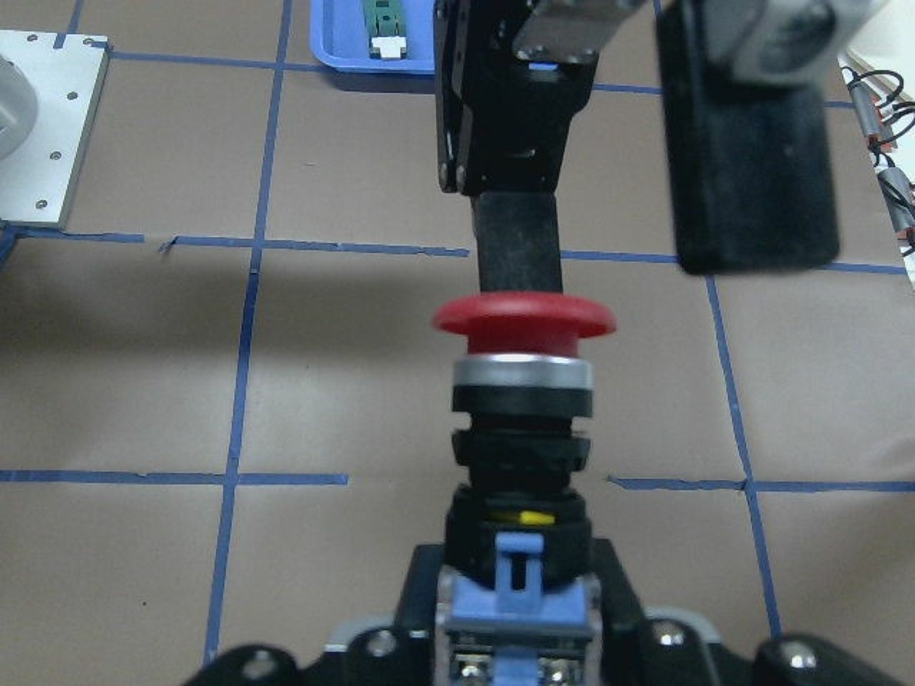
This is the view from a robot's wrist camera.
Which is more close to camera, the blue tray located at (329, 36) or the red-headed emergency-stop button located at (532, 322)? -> The red-headed emergency-stop button is closest.
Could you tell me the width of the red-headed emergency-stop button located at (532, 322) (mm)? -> Roughly 13 mm.
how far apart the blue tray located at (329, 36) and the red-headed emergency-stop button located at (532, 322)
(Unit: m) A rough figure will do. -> roughly 0.75 m
